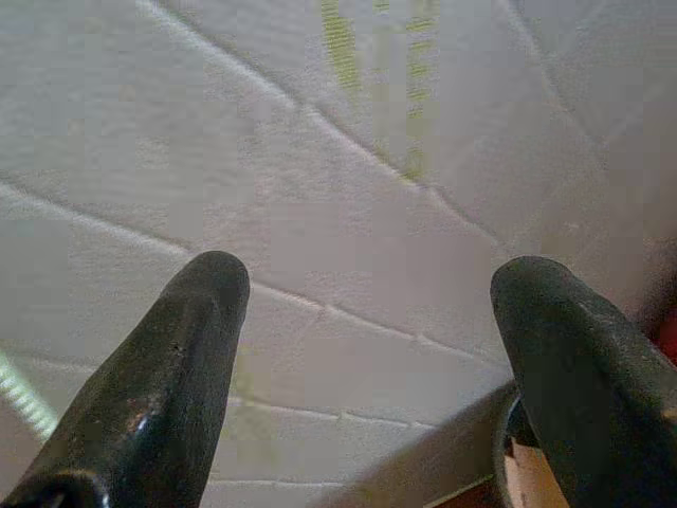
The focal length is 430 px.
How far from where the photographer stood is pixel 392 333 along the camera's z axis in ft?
1.184

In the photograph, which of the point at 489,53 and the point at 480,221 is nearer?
the point at 489,53

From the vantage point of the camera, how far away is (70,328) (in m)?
0.258

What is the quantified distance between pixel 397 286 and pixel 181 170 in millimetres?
175

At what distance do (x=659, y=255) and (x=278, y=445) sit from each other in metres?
0.419

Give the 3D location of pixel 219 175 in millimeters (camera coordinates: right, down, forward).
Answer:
(-63, -42, 223)

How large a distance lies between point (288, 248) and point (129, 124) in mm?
111

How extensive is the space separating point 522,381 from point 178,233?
0.200 metres

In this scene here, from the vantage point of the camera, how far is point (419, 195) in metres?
0.271

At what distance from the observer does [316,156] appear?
233 millimetres

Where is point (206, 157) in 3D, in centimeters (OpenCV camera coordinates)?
(-6.7, -4.9, 21.5)

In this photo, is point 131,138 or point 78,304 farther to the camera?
point 78,304

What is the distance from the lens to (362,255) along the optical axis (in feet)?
0.954

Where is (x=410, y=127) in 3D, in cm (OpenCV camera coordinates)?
(3.9, -7.1, 23.9)

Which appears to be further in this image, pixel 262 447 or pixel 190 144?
pixel 262 447

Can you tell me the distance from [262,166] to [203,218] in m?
0.044

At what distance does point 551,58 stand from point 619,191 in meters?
0.152

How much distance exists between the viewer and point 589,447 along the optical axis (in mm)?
66

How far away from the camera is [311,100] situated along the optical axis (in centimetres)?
21.2

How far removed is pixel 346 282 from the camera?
0.992ft

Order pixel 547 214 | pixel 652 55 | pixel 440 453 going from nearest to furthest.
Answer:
pixel 652 55 → pixel 547 214 → pixel 440 453

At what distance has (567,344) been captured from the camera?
0.071 m

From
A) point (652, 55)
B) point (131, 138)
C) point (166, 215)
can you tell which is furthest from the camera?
point (652, 55)
